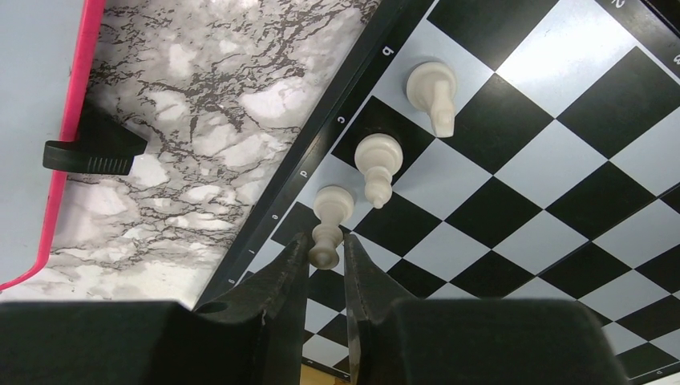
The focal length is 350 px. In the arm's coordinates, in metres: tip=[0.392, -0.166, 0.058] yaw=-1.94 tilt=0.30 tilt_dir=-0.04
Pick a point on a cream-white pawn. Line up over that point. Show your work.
Cream-white pawn: at (333, 200)
Going straight down, the gripper lands at: (332, 208)
Error right in the image: about 0.001 m
Error up in the image: about 0.009 m
Image right, in the arm's axes = (cos(yaw), sin(yaw)) = (cos(-1.94), sin(-1.94)) = (-0.361, -0.933)
Image up, in the arm's axes = (-sin(yaw), cos(yaw)) = (0.933, -0.361)
Move = error right * image right + error up * image up = 0.001 * (-0.361, -0.933) + 0.009 * (0.933, -0.361) = (0.008, -0.004) m
Target = tip + move = (0.392, -0.166) + (0.008, -0.004) = (0.400, -0.170) m
Length of the move = sqrt(0.008^2 + (-0.004)^2) = 0.009 m
Lined up already (within 0.02 m)? 0.009 < 0.02, so yes
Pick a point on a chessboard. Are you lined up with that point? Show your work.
Chessboard: at (530, 212)
Going straight down, the gripper lands at: (332, 208)
Error right in the image: about 0.092 m
Error up in the image: about 0.004 m
Image right, in the arm's axes = (cos(yaw), sin(yaw)) = (cos(-1.94), sin(-1.94)) = (-0.361, -0.933)
Image up, in the arm's axes = (-sin(yaw), cos(yaw)) = (0.933, -0.361)
Move = error right * image right + error up * image up = 0.092 * (-0.361, -0.933) + 0.004 * (0.933, -0.361) = (-0.029, -0.087) m
Target = tip + move = (0.392, -0.166) + (-0.029, -0.087) = (0.363, -0.253) m
Length of the move = sqrt((-0.029)^2 + (-0.087)^2) = 0.092 m
Lined up (within 0.02 m)? 0.092 >= 0.02, so no
